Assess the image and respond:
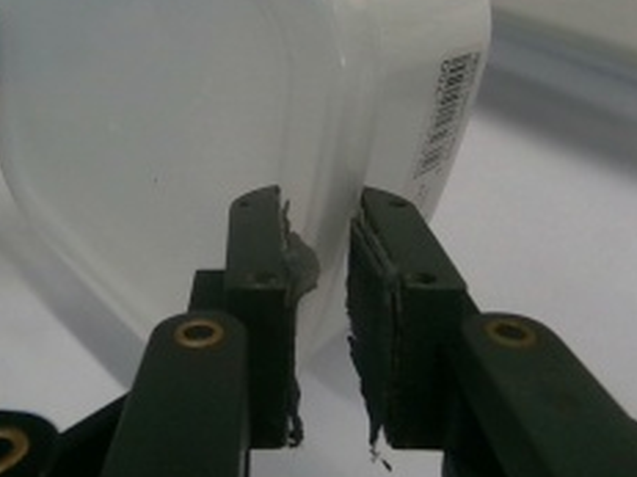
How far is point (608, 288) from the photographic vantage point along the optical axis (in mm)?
204

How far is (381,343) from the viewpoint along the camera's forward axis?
81 mm

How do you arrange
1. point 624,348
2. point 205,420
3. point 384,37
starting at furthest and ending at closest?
point 624,348
point 384,37
point 205,420

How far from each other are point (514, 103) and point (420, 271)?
19.2cm

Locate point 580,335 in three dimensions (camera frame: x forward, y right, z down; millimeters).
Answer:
(197, 81, 30)

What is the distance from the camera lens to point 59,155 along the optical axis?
0.544 ft

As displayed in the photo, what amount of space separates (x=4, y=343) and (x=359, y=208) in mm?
190

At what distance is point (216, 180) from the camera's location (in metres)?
0.126

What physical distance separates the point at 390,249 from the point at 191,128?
0.199 feet

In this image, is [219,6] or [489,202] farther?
[489,202]

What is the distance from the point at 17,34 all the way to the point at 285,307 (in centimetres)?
13.1

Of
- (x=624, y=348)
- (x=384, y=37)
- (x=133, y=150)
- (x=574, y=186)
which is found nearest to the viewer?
(x=384, y=37)

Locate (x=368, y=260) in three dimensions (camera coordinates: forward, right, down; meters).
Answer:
(0.087, 0.007, 0.003)

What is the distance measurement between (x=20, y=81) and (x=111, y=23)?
5.0 centimetres

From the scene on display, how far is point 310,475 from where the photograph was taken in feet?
0.616

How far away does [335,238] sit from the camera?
0.106 metres

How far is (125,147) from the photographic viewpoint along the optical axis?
0.149 meters

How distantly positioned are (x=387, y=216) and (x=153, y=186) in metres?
0.074

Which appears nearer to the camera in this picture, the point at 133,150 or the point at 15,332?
the point at 133,150

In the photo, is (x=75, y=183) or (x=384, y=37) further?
(x=75, y=183)

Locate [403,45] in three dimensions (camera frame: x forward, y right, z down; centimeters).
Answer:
(9.7, 1.4, -3.1)

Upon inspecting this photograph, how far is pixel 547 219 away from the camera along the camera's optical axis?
0.220 metres

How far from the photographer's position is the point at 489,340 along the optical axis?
0.232 ft
